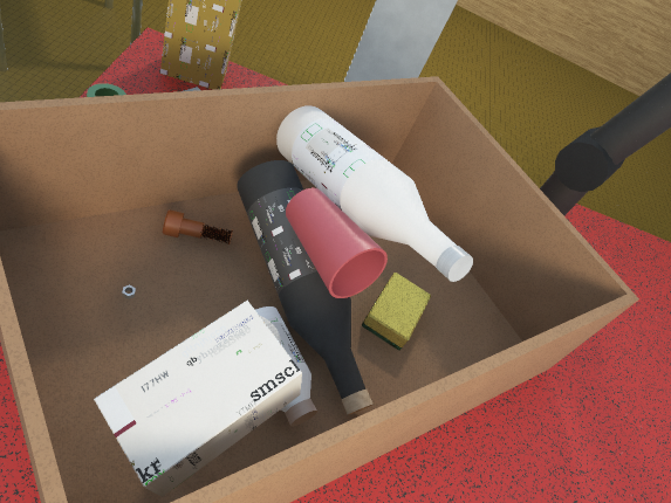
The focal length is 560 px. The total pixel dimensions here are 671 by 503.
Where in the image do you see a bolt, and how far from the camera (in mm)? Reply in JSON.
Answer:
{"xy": [192, 228], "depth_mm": 672}

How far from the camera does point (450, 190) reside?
0.817m

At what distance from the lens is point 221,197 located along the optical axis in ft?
2.463

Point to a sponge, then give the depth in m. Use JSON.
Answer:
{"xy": [396, 311], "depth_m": 0.690}

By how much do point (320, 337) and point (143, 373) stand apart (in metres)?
0.227

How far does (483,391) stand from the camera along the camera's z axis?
1.943 ft

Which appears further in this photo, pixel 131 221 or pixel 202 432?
pixel 131 221

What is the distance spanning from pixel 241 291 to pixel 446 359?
26.8 cm

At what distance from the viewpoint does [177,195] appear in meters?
0.711

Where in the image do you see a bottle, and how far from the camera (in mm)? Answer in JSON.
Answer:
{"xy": [301, 277], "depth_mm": 614}

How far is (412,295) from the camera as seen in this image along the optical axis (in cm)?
71.6

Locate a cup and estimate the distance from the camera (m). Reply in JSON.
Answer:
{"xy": [335, 243], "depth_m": 0.550}

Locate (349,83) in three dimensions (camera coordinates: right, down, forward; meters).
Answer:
(0.018, -0.216, 0.717)

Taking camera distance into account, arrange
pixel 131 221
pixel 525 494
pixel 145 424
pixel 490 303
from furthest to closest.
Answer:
pixel 490 303
pixel 131 221
pixel 525 494
pixel 145 424

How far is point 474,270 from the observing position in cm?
81.2

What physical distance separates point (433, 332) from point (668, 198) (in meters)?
2.228

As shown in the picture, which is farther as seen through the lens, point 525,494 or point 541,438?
point 541,438

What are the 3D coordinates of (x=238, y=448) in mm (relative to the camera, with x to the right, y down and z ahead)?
(-96, 194, 550)

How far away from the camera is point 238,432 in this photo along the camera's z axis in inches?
17.40

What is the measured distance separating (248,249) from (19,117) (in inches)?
11.63

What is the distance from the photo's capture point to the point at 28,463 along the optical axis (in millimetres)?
485
